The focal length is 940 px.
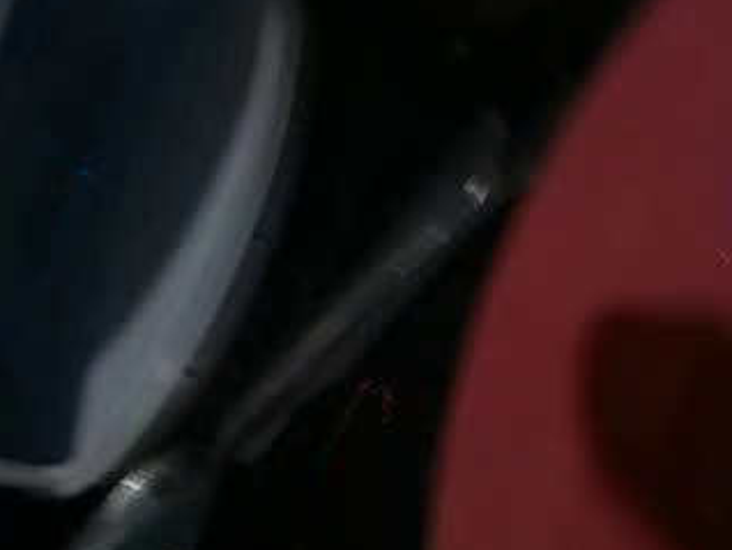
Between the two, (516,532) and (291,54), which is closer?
(516,532)

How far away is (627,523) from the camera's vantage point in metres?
0.133

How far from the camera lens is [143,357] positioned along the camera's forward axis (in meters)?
0.301

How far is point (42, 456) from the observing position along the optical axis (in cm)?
30.8

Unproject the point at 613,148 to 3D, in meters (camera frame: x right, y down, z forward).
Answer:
(0.037, -0.019, 0.139)

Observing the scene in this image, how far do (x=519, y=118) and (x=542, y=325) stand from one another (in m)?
0.088

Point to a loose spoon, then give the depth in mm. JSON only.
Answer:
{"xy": [286, 392], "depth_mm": 266}

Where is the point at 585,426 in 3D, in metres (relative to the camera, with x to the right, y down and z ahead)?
(0.033, 0.023, 0.139)

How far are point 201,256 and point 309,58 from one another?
7.3 cm

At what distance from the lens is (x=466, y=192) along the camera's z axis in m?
0.220

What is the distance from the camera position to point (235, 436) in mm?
281

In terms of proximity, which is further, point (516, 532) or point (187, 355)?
point (187, 355)

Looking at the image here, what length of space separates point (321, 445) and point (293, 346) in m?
0.186

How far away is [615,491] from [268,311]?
0.579 feet

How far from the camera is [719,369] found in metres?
0.132

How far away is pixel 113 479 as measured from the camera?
0.306 m

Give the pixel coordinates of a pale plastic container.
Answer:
[33, 219]

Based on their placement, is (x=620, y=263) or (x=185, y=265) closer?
(x=620, y=263)

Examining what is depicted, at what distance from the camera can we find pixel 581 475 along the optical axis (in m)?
0.138
